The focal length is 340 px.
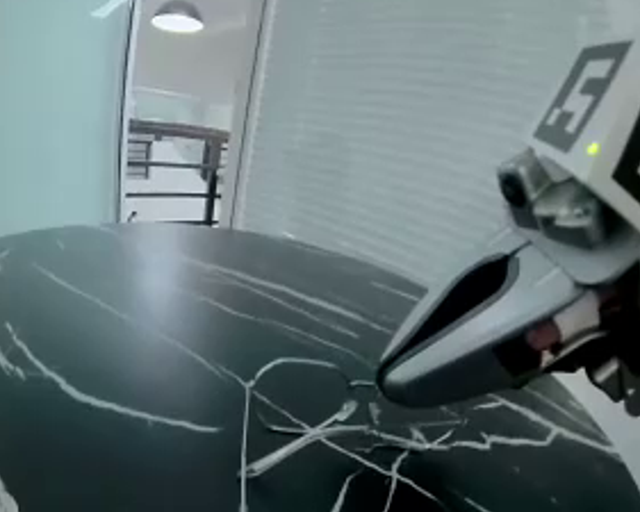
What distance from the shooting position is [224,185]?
938mm

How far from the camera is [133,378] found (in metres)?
0.19

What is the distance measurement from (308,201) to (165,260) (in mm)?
424

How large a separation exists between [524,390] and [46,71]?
70.07 inches

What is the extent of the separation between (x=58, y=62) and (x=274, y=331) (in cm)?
160.6

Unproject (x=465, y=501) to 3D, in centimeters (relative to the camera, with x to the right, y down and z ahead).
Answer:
(9.1, 13.2, 16.1)

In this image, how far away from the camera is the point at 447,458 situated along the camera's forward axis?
0.635 feet

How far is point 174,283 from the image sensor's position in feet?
1.16

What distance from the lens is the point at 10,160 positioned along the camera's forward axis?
109.5 centimetres

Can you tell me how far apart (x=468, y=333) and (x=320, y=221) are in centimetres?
62.6

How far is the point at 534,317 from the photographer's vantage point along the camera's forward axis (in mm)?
136

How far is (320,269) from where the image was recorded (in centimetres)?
52.0

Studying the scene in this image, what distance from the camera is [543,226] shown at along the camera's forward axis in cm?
16.4

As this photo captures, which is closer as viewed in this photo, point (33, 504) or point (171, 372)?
point (33, 504)

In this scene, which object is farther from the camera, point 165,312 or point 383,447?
point 165,312

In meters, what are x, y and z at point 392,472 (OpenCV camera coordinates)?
(0.047, 0.119, 0.172)

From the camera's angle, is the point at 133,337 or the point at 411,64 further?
the point at 411,64
